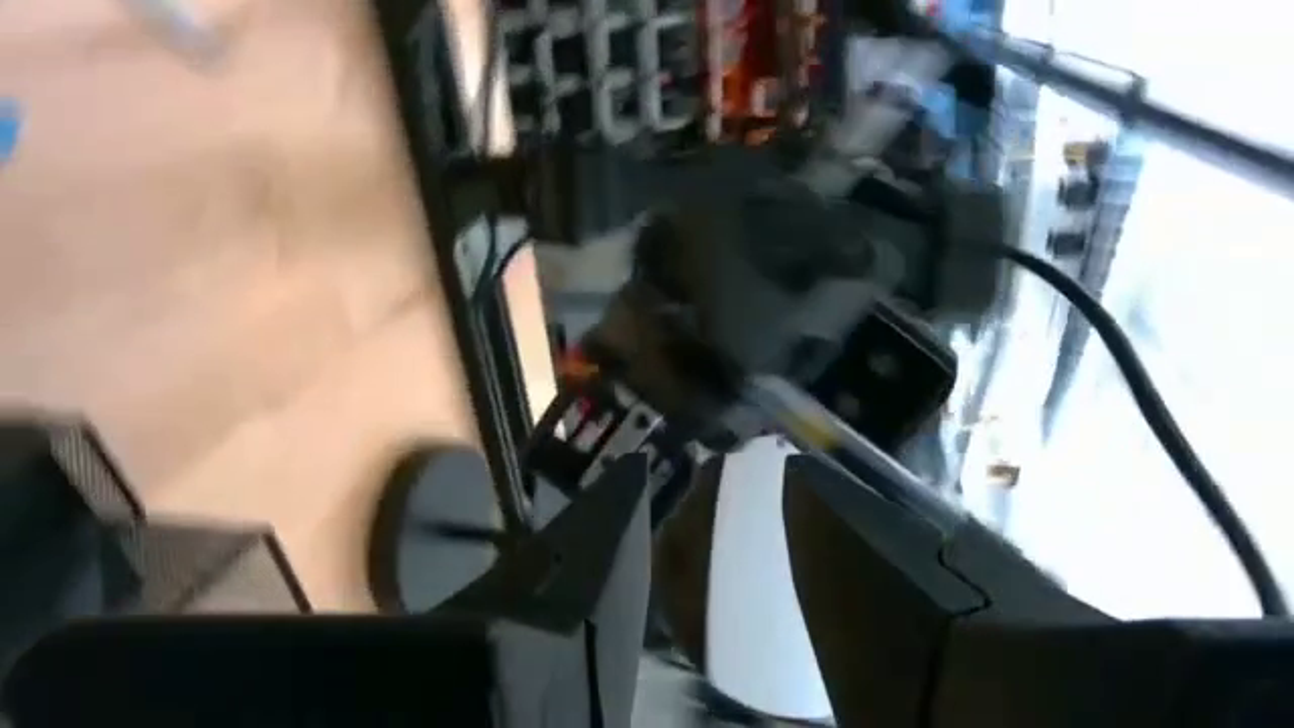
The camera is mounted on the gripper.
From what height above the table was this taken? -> 30.8cm.
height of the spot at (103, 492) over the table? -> 2.5cm.
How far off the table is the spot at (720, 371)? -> 28.8cm.
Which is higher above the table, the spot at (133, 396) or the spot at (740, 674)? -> The spot at (740, 674).
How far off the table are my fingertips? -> 29.2cm.
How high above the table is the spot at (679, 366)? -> 27.9cm.
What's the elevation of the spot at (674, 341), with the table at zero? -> 27.7cm.
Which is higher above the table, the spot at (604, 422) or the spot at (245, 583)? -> The spot at (604, 422).
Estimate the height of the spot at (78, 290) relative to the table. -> 0.0cm.
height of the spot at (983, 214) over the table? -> 37.0cm.
